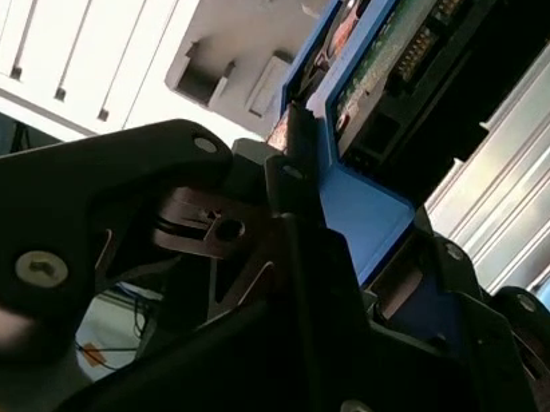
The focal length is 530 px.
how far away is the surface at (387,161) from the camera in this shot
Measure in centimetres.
13.1 centimetres
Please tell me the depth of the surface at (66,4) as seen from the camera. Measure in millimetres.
442 millimetres
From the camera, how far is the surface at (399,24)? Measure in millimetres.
135 millimetres
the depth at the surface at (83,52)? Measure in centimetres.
46.1 centimetres
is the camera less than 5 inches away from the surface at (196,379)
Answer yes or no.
yes
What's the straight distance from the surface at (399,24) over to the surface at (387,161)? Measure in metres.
0.036 metres
